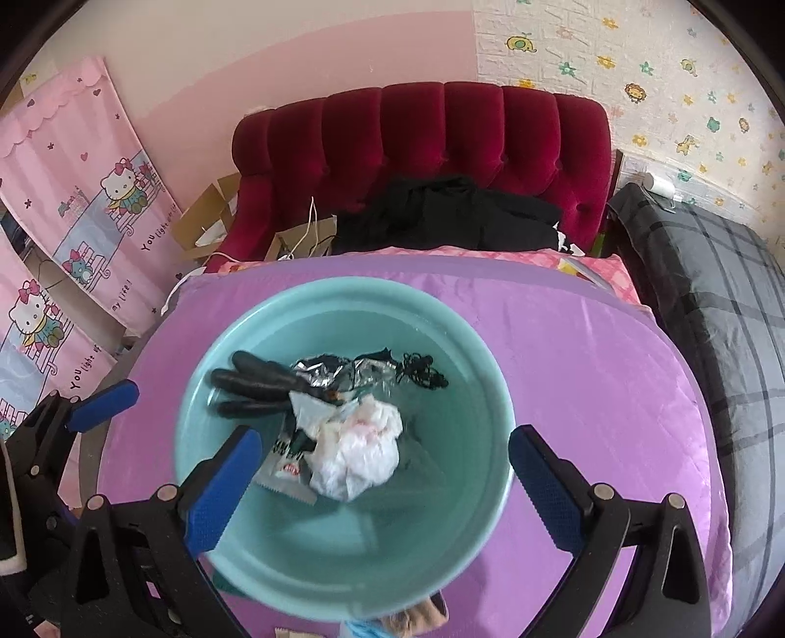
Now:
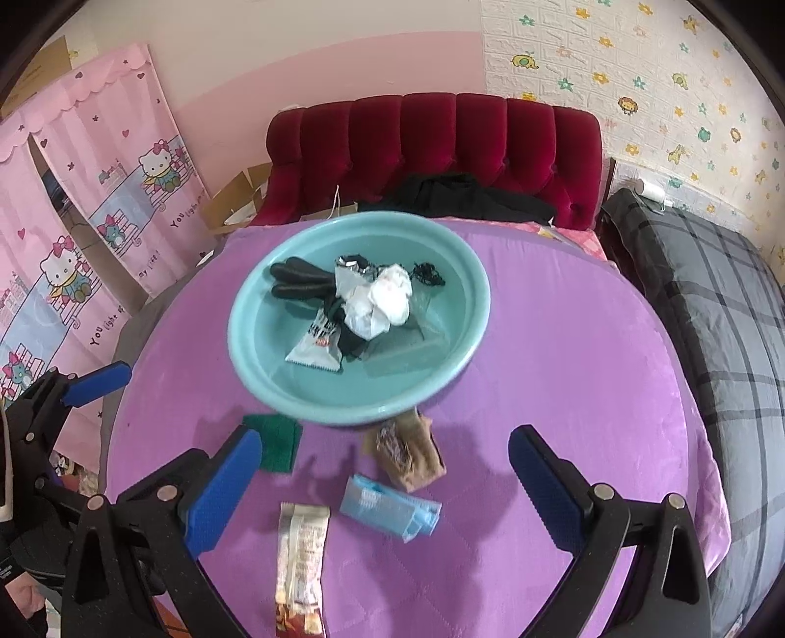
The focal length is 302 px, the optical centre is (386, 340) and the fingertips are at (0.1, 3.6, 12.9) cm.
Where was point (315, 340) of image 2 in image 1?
[282, 463]
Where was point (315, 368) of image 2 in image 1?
[287, 497]
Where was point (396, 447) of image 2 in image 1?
[392, 614]
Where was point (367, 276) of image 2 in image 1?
[339, 387]
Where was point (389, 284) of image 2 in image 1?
[367, 432]
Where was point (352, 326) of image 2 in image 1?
[321, 489]
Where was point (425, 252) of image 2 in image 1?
[419, 339]
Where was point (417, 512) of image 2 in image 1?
out of view
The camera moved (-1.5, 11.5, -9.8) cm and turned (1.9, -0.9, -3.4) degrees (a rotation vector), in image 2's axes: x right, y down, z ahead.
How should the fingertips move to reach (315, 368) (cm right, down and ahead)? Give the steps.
Same point in image 1: (287, 497)
Lens distortion: too large to triangulate
Depth: about 35.0 cm
Right of the camera: about -8.4 cm
Down from the camera: about 3.3 cm
From the fingertips = (right, down, depth) - fingertips = (-8.4, 3.3, 35.0) - (0.1, 3.6, 12.9) = (-8.5, -0.3, 22.1) cm
Between the fingers? no
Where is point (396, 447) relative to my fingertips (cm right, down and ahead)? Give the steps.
Same point in image 1: (392, 614)
Lens distortion: too large to triangulate
Depth: about 25.7 cm
Right of the camera: about 0.8 cm
Down from the camera: about 9.5 cm
From the fingertips = (right, down, depth) - fingertips = (0.8, 9.5, 25.7) - (0.1, 3.6, 12.9) = (0.7, 5.9, 12.8) cm
Between the fingers? no
